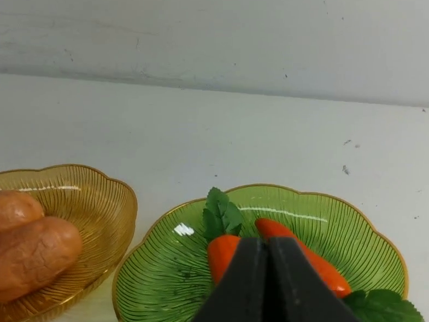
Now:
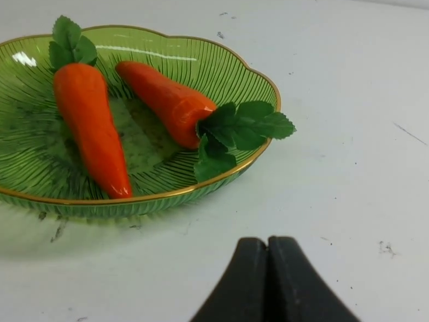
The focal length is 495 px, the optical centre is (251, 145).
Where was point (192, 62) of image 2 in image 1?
[322, 222]
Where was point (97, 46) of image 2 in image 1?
[241, 208]
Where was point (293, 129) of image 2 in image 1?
[421, 320]
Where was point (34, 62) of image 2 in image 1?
[191, 230]
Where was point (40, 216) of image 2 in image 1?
out of view
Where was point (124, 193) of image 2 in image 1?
out of view
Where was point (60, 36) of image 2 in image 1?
[212, 205]
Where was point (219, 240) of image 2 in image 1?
out of view
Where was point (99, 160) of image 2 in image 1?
out of view
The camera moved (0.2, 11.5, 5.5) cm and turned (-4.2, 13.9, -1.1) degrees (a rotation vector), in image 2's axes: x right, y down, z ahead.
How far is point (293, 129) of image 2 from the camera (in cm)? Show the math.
Same point in image 1: (421, 320)
Lens distortion: small
Corrected for the turn = (421, 320) rotated by (4.2, -13.9, 1.1) degrees = (290, 274)
Parallax in y = 274 − 129 = 145 px
Pixels from centre = 274 − 145 = 129 px
Depth = (focal length × move down − pixels from centre × move ahead) ÷ parallax = (495 × 11.5 − 129 × 5.5) ÷ 145 = (5692.5 − 709.5) ÷ 145 = 4983 ÷ 145 = 34.4 cm
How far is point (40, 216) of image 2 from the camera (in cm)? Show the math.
Same point in image 1: out of view, so can't triangulate
Depth ≈ 31.9 cm
